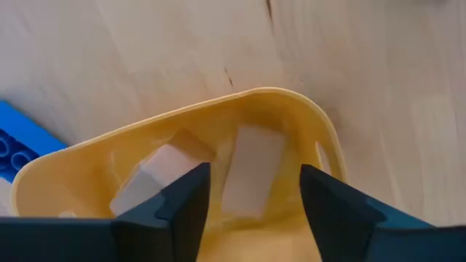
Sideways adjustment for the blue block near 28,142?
left: 139 mm
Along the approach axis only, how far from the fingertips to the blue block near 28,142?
about 37 mm
